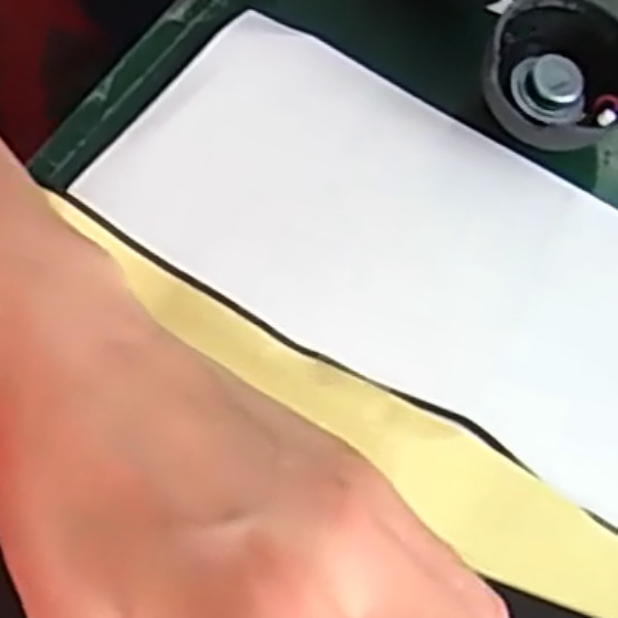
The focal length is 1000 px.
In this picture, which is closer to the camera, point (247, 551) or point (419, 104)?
point (247, 551)

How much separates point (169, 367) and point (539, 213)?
202 mm

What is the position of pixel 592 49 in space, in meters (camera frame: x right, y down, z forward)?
(0.110, -0.100, 0.385)

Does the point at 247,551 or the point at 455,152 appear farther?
the point at 455,152

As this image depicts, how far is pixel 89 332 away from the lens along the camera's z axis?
8.99 inches

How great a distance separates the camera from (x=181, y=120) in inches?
15.22

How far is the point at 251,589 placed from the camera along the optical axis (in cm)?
19.5

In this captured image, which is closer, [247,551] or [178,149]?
[247,551]

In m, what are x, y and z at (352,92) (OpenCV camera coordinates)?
(0.017, -0.087, 0.399)

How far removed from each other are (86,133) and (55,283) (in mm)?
162

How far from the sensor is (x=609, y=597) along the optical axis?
0.309 m

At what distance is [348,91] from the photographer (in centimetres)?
39.9

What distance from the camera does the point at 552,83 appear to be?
1.245ft

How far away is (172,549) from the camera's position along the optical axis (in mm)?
203

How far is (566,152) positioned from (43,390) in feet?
0.814

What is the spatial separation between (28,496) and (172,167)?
0.635 feet

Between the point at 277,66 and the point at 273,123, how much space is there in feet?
0.093

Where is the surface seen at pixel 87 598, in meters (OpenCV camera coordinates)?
(-0.046, 0.060, 0.209)

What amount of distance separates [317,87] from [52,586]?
24.4cm

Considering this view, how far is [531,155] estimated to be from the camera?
0.389m

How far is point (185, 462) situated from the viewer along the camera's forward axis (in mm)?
209
